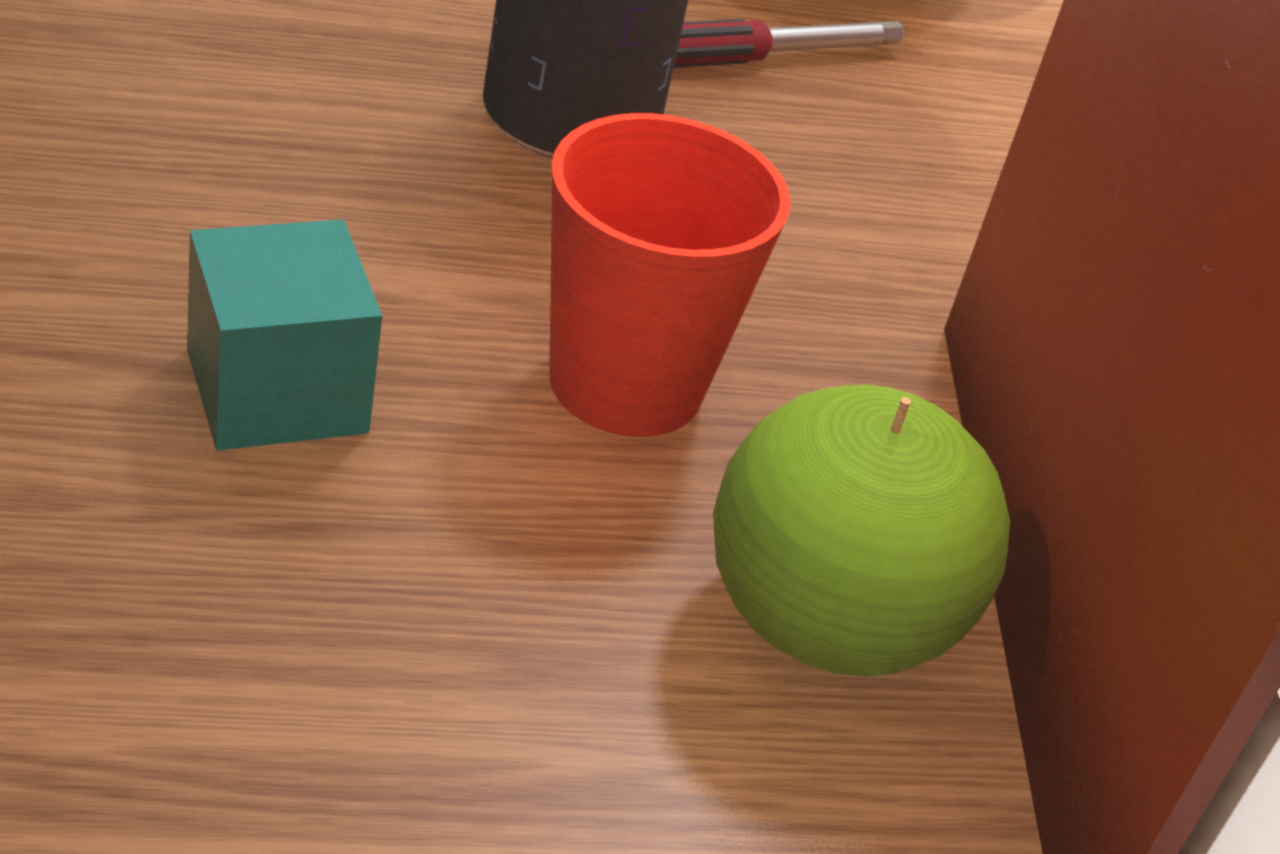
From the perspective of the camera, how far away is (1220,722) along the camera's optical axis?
1.304ft

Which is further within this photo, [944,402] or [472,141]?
[472,141]

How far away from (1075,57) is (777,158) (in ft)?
0.582

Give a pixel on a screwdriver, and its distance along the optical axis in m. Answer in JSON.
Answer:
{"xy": [764, 40], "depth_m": 0.746}

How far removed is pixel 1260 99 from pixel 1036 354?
14.1cm

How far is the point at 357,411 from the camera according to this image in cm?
55.4

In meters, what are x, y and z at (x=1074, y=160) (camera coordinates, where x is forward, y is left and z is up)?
(0.537, -0.122, 0.075)

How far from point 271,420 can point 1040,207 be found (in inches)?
9.10

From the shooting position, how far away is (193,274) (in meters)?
0.548

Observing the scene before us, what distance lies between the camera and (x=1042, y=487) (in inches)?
20.77

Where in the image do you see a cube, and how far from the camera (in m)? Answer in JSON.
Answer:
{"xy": [281, 333], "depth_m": 0.524}

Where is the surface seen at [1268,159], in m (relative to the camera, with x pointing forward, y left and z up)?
(0.410, -0.134, 0.057)

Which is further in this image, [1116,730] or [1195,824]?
[1116,730]

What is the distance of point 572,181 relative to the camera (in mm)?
563

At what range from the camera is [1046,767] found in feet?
1.626

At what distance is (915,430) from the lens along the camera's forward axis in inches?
19.37

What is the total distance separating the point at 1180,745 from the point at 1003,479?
6.18 inches

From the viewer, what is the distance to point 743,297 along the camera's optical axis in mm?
552

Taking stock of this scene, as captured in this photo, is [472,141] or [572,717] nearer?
[572,717]
